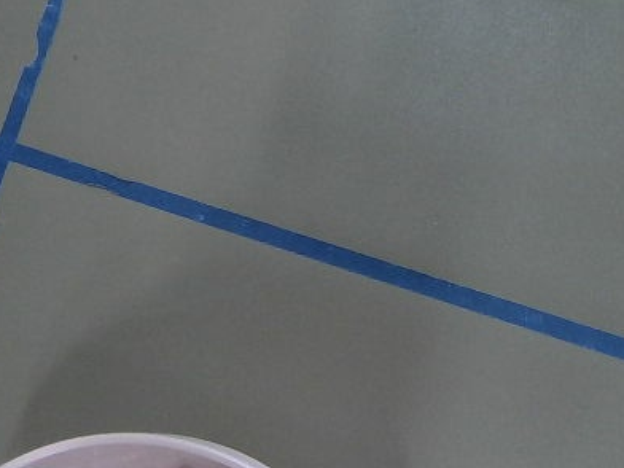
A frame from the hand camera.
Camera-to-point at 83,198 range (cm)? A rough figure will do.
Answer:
38 cm
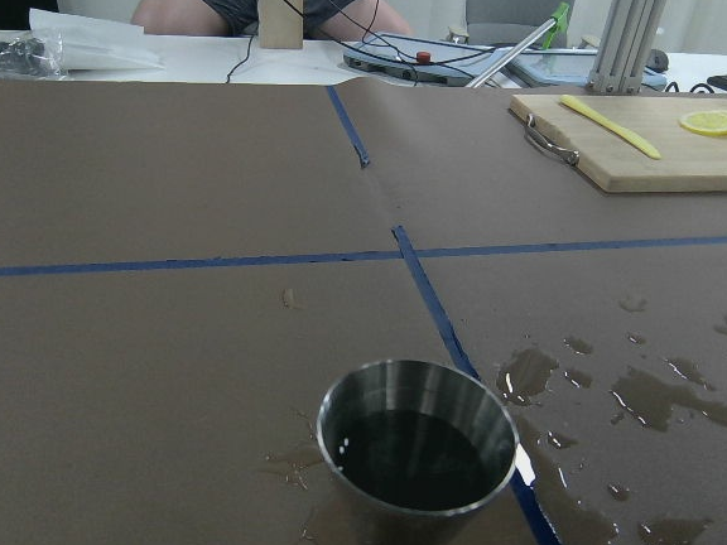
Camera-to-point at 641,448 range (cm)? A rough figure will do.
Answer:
29 cm
